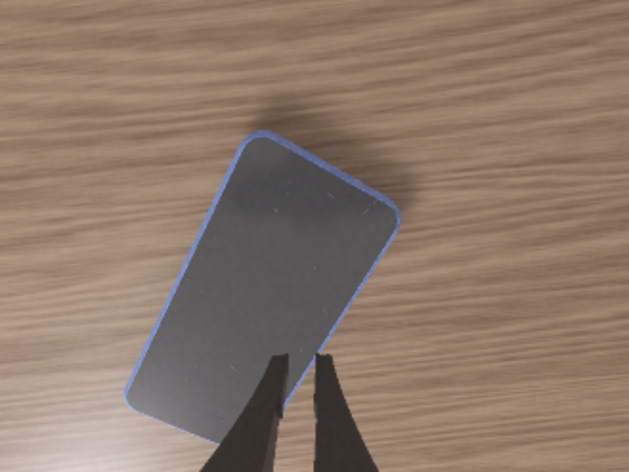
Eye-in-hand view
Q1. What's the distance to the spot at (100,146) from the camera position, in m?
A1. Roughly 0.206 m

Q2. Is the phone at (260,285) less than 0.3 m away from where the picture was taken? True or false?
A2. True

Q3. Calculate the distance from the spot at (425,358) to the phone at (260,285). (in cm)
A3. Roughly 9.1 cm

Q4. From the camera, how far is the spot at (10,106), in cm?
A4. Roughly 20.2 cm

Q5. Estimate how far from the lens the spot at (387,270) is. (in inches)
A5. Roughly 8.6 in

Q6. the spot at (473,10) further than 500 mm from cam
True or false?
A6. False

